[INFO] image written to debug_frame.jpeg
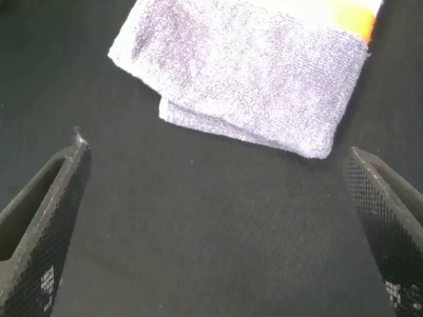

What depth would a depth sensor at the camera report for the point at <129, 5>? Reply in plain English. Roughly 30.1 cm from the viewpoint.
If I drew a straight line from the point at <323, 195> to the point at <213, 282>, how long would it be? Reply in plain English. The distance is about 12.0 cm.
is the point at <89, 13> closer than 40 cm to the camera Yes.
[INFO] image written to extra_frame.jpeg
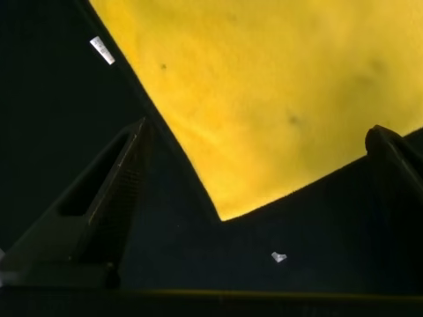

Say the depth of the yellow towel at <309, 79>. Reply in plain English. Somewhere near 24.4 cm.
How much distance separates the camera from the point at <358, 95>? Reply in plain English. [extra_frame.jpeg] Maybe 24.2 cm.
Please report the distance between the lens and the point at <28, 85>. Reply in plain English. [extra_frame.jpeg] Maybe 27.9 cm.
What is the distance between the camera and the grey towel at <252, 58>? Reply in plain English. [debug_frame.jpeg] Roughly 25.0 cm from the viewpoint.
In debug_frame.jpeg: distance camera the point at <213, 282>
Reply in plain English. I'd say 29.7 cm.
